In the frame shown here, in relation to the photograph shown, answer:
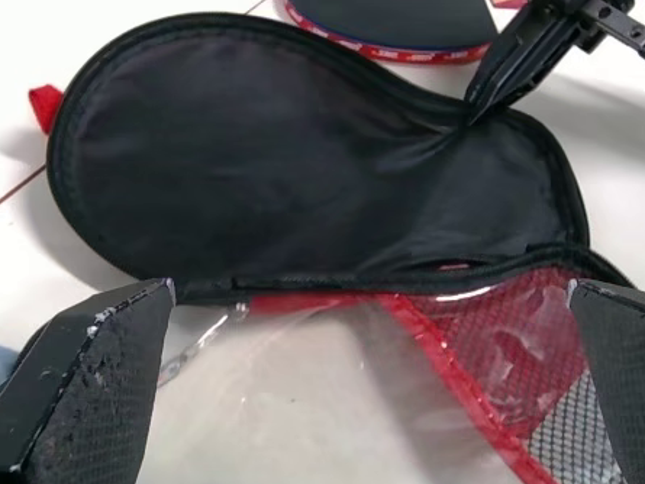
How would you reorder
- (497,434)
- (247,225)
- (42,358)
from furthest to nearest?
(247,225) → (497,434) → (42,358)

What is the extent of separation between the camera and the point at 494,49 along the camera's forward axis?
31.8 centimetres

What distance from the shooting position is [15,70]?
0.327 meters

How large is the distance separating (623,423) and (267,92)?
0.276m

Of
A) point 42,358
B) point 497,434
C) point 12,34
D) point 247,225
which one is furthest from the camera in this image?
point 12,34

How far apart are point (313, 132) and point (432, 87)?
0.104 meters

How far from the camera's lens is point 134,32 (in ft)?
1.018

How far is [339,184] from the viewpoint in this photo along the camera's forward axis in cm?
28.8

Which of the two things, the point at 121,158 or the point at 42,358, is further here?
the point at 121,158

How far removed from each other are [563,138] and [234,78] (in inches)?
7.91

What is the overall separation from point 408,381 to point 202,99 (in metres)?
0.185

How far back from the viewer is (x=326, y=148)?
0.304 metres

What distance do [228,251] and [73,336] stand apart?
18.3cm

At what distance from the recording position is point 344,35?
37.6cm

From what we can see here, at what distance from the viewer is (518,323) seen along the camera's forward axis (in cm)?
24.3

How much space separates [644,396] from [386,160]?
235 millimetres

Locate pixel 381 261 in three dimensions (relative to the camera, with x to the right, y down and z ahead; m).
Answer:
(0.027, 0.009, 0.259)

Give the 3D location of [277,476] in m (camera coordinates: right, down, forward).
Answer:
(-0.016, 0.086, 0.208)

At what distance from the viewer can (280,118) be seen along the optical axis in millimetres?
313

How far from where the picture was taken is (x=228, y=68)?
329 mm

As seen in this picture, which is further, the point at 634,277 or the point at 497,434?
the point at 634,277

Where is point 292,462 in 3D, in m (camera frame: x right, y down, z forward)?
(-0.011, 0.083, 0.212)
